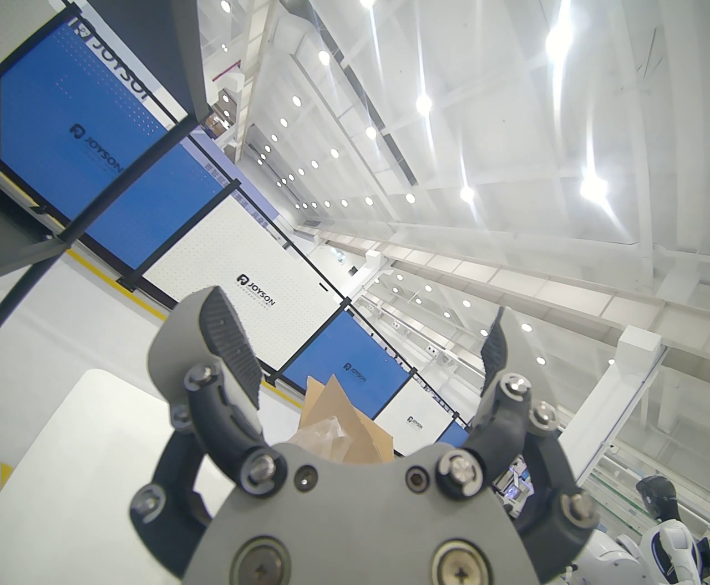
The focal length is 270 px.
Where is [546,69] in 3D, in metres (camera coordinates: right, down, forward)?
(3.620, -4.419, 4.830)

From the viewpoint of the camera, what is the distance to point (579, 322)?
7532 millimetres

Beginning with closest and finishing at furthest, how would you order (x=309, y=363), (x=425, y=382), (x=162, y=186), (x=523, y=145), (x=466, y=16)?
(x=162, y=186), (x=309, y=363), (x=425, y=382), (x=466, y=16), (x=523, y=145)

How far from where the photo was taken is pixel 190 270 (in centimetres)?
214.2

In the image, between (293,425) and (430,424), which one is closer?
(293,425)

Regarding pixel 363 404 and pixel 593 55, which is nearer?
pixel 363 404

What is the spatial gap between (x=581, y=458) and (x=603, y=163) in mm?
6411

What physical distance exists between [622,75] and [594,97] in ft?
1.96

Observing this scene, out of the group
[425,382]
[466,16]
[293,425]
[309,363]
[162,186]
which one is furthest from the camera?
[466,16]

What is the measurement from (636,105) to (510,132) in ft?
8.34

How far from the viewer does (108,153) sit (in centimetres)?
169.9

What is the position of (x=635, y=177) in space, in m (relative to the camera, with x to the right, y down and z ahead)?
(5.706, -2.415, 5.074)

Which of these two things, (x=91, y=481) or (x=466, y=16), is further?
(x=466, y=16)

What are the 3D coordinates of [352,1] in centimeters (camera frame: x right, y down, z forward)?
(-28.9, -749.5, 631.6)

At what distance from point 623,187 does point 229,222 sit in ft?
25.36

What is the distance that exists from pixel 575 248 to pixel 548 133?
3320mm

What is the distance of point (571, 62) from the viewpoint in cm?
445.9

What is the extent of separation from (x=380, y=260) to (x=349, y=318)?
9.28m

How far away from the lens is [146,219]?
6.298ft

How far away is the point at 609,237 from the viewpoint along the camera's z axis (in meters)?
6.37

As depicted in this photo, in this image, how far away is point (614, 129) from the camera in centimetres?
475.8

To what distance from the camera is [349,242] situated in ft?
40.60

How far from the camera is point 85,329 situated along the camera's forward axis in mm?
1317
